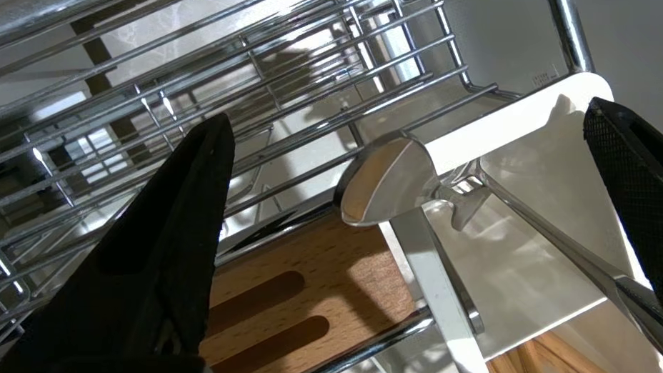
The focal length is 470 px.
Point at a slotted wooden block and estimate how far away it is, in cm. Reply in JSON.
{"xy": [310, 296], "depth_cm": 15.7}
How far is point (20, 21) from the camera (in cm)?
14.9
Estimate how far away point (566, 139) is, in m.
0.162
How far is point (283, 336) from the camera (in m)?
0.157
